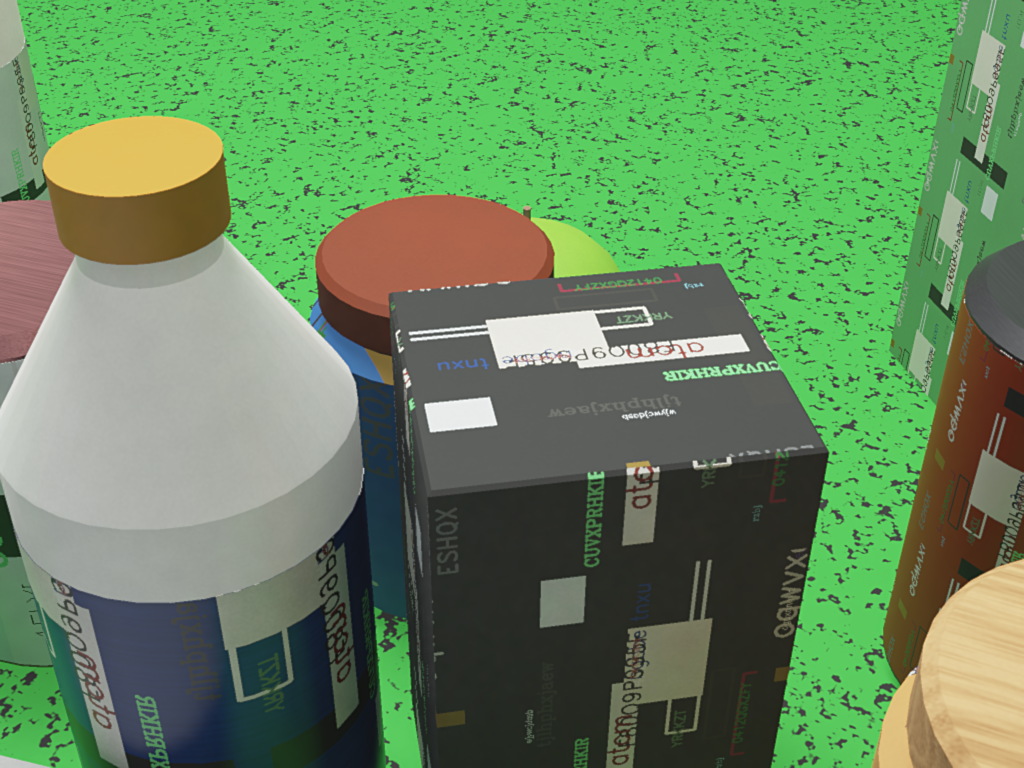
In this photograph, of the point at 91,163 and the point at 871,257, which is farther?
the point at 871,257

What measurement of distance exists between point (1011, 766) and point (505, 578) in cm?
10.3

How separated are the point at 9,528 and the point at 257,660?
0.364 ft

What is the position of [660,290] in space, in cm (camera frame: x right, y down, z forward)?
(3.2, -2.0, 29.0)

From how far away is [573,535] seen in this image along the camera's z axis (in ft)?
0.81

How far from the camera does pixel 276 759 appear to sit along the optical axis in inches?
11.05

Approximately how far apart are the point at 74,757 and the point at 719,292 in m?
0.20

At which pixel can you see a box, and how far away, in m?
[599, 521], 0.247 m

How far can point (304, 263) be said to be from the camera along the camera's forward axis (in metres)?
0.55

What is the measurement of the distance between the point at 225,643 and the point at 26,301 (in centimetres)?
11.5

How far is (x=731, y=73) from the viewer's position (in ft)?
2.31

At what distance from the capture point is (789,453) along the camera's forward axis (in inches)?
9.69

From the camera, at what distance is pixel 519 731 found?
0.28 metres

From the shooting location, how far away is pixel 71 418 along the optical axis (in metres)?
0.24

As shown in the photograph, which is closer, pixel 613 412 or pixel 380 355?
pixel 613 412

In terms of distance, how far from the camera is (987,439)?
30.9cm

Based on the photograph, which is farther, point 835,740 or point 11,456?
point 835,740

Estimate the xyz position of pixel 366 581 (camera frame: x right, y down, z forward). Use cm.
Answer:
(-3.1, 4.2, 28.7)
